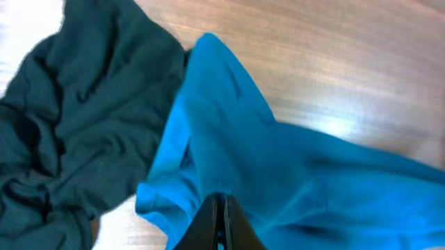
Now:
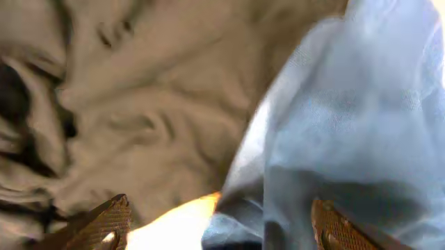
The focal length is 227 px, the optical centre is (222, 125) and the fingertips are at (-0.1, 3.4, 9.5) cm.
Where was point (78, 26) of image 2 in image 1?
[65, 93]
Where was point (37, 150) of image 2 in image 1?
[42, 163]
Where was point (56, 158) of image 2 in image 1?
[53, 166]
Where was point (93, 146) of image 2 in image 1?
[75, 158]
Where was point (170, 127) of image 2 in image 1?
[120, 142]
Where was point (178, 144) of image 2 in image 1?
[126, 152]
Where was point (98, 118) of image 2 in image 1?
[78, 141]
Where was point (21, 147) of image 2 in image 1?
[33, 162]
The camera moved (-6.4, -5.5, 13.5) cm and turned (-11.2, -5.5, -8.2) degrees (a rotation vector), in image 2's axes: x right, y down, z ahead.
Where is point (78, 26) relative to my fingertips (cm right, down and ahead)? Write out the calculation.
Match in image 1: (65, 93)
Lens distortion: small, but the shift is too small to rely on once the turn is undone
Depth by eye: about 14.5 cm
Right of the camera: about -9.4 cm
Down from the camera: about -6.5 cm
Offset = (right, down, depth) - fingertips = (-9.4, -6.5, 14.5) - (-0.1, 3.4, 9.5) = (-9.3, -9.9, 5.0) cm
Between the fingers? no
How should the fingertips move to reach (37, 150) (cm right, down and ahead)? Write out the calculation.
Match in image 1: (42, 163)
Lens distortion: small
Corrected for the turn = (42, 163) rotated by (11.2, 5.5, 8.2) degrees = (75, 95)
Shift in y = 95 - 150 = -55 px
Pixels from centre = 95 - 125 = -30 px
Depth = (focal length * move down - pixels from centre * move ahead) / shift = (227 * (-5.5) - (-30) * 13.5) / (-55) = (-1248.5 - (-405)) / (-55) = -843.5 / (-55) = 15.3 cm
Right of the camera: about -12.7 cm
Down from the camera: about 1.7 cm
Offset = (right, down, depth) - fingertips = (-12.7, 1.7, 15.3) - (-0.1, 3.4, 9.5) = (-12.6, -1.7, 5.8) cm
Between the fingers? no
